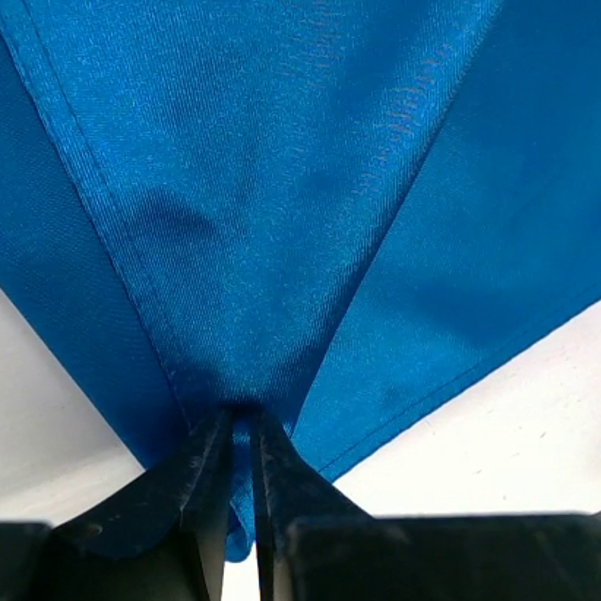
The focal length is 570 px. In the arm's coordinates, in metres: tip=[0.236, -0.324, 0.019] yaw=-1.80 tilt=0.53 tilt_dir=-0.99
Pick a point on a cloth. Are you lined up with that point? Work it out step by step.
Cloth: pixel (315, 211)
Spot straight below the gripper: (234, 412)
Offset right in the image ≈ 0.022 m
Offset up in the image ≈ 0.051 m
Image right, in the arm's axes = (cos(yaw), sin(yaw)) = (cos(-1.80), sin(-1.80)) = (-0.227, -0.974)
Image up, in the arm's axes = (-sin(yaw), cos(yaw)) = (0.974, -0.227)
Move = offset right × image right + offset up × image up = 0.022 × (-0.227, -0.974) + 0.051 × (0.974, -0.227) = (0.045, -0.033) m
New position = tip + move = (0.236, -0.324) + (0.045, -0.033) = (0.281, -0.357) m
Length of the move = √(0.045² + (-0.033)²) = 0.056 m
Lined up (within 0.02 m)? 0.056 ≥ 0.02, so no
